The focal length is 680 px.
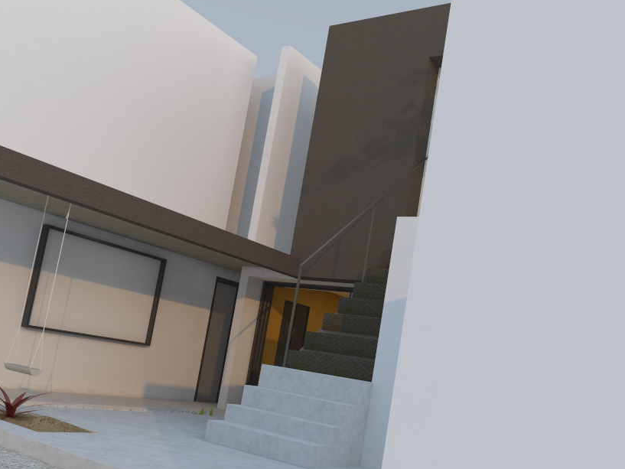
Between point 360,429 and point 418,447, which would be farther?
point 360,429

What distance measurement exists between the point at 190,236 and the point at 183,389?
355cm

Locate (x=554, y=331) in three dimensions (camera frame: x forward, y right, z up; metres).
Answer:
(1.14, 0.42, -0.17)

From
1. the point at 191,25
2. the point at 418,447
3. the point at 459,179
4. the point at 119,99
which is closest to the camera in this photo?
the point at 418,447

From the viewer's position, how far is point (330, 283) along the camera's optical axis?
9.58 meters

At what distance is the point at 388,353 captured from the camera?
584cm

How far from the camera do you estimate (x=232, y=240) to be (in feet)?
27.5

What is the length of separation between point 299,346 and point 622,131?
10478 mm

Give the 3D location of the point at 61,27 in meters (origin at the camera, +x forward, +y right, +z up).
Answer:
(8.72, -3.12, 2.56)

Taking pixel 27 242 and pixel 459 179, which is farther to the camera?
pixel 27 242

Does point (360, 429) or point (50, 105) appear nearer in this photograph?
point (360, 429)

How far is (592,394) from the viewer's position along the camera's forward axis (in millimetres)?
1082

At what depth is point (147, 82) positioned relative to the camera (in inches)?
386

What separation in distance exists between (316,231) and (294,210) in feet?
6.16

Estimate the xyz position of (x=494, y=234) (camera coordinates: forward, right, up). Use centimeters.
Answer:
(126, 34, 0)

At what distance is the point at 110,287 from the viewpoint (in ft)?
30.5

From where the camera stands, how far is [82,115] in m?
8.95

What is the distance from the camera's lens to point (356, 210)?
9.08m

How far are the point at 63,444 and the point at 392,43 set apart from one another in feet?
22.7

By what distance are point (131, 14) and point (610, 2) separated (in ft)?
30.3

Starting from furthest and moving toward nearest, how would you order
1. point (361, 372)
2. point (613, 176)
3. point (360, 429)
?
point (361, 372)
point (360, 429)
point (613, 176)

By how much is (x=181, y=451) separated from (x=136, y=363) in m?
4.86

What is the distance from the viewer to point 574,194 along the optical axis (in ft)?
3.90
